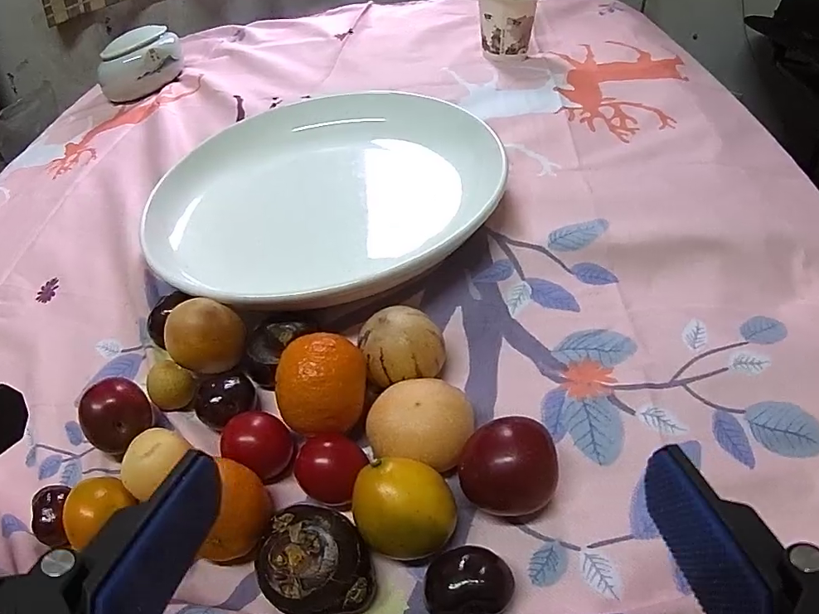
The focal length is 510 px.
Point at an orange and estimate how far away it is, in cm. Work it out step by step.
Location: (319, 373)
Edges: (321, 333), (321, 432)
Size in the image = 432 - 333 = 99 px
True size ~ 4.3 cm
Depth = focal length * true size / size in the image = 510 * 4.3 / 99 = 22.2 cm
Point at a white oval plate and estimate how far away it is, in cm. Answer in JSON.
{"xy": [324, 200], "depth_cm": 35.3}
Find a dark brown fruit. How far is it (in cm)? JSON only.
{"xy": [223, 395], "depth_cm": 22.6}
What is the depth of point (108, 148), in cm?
48.8
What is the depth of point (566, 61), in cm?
50.5
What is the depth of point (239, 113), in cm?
48.4
